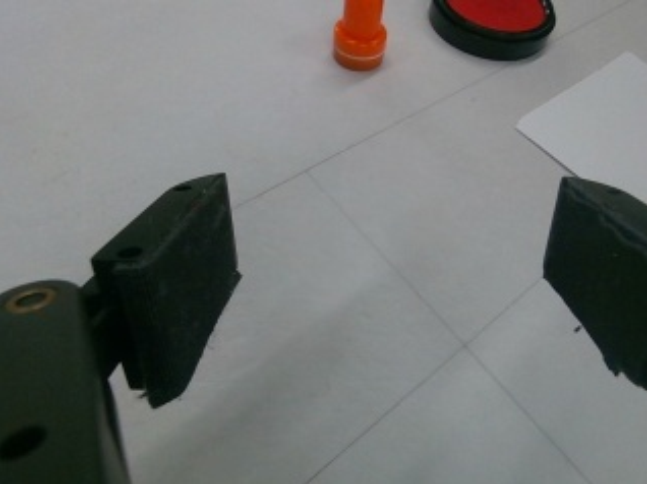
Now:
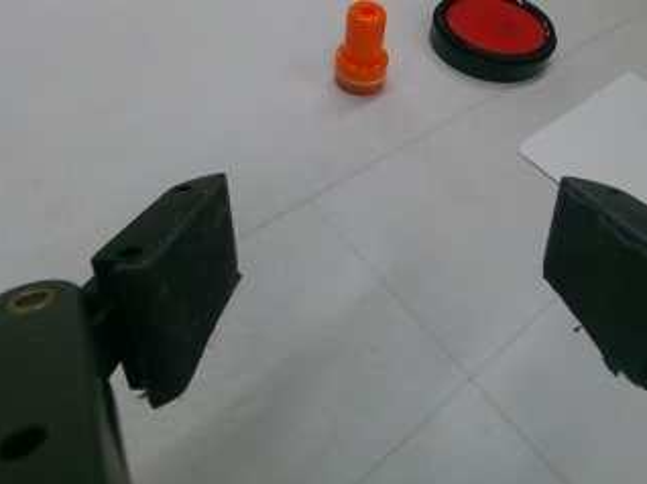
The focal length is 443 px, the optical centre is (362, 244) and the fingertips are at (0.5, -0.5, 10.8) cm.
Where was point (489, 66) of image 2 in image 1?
[488, 43]
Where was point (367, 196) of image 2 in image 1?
[364, 168]
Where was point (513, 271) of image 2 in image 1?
[510, 243]
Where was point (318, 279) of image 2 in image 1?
[314, 248]
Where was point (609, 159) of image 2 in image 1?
[606, 137]
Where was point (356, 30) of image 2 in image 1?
[354, 5]
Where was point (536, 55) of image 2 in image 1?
[535, 33]
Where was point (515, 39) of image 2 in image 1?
[514, 17]
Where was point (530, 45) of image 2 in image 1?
[529, 23]
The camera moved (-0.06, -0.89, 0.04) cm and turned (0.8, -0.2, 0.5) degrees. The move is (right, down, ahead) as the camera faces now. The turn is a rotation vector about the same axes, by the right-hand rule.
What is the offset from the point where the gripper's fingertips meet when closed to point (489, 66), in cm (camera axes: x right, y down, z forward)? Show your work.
In image 1: (488, 43)
Lens distortion: small
With the camera's turn undone = (488, 43) rotated by (-0.8, 0.2, -0.5) degrees = (487, 49)
Disparity in y = 49 - 66 = -17 px
Pixels from centre = 49 - 244 = -195 px
Depth = (focal length × move down - pixels from centre × move ahead) / disparity = (443 × (-0.89) - (-195) × 0.04) / (-17) = (-394.27 - (-7.8)) / (-17) = -386.47 / (-17) = 22.7 cm
Right of the camera = (x - centre x) × depth / focal length = (489 - 362) × 22.7 / 443 = 6.5 cm
Down from the camera = (y - centre y) × depth / focal length = (66 - 244) × 22.7 / 443 = -9.1 cm
From the fingertips = (right, down, depth) - fingertips = (6.5, -9.1, 22.7) - (0.5, -0.5, 10.8) = (6.0, -8.6, 11.9) cm
Would the fingertips close on that exact spot? no
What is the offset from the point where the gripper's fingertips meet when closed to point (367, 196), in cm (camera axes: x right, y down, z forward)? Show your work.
In image 1: (364, 168)
Lens distortion: small
With the camera's turn undone = (364, 168) rotated by (-0.8, 0.2, -0.5) degrees = (365, 174)
Disparity in y = 174 - 196 = -22 px
Pixels from centre = 174 - 244 = -70 px
Depth = (focal length × move down - pixels from centre × move ahead) / disparity = (443 × (-0.89) - (-70) × 0.04) / (-22) = (-394.27 - (-2.8)) / (-22) = -391.47 / (-22) = 17.8 cm
Right of the camera = (x - centre x) × depth / focal length = (367 - 362) × 17.8 / 443 = 0.2 cm
Down from the camera = (y - centre y) × depth / focal length = (196 - 244) × 17.8 / 443 = -1.9 cm
From the fingertips = (right, down, depth) - fingertips = (0.2, -1.9, 17.8) - (0.5, -0.5, 10.8) = (-0.3, -1.4, 7.0) cm
Would the fingertips close on that exact spot? no
